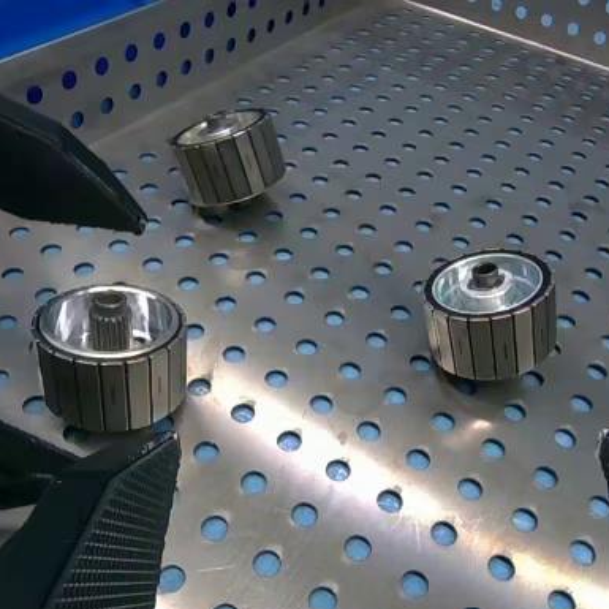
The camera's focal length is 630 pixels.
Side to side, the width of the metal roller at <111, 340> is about 3.6 cm.
